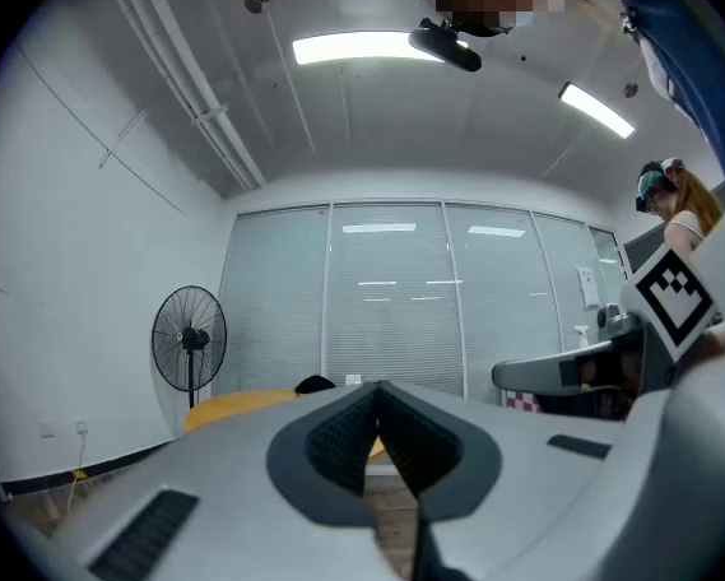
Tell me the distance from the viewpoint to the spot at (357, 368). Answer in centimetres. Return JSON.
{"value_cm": 143}
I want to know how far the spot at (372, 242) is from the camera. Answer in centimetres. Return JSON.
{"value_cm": 173}
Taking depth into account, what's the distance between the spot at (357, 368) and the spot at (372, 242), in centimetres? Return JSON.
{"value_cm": 110}
